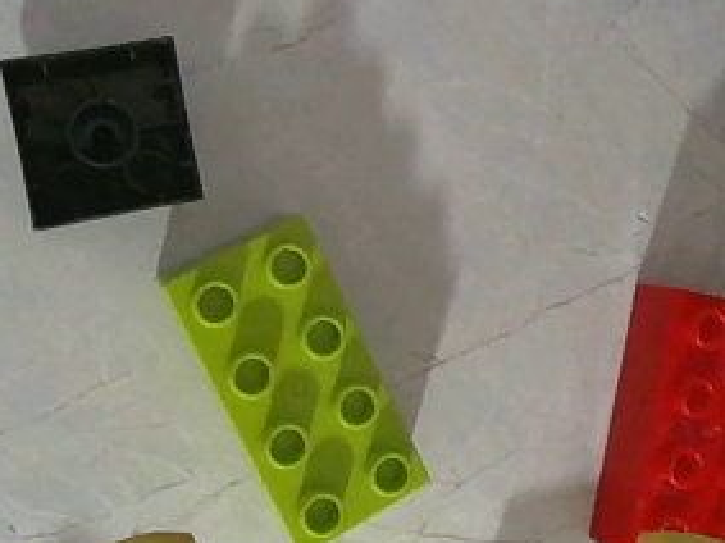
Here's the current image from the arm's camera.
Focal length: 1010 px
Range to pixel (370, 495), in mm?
212 millimeters
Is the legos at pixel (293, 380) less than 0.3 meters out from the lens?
Yes
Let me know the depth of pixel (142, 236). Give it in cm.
21.6 centimeters
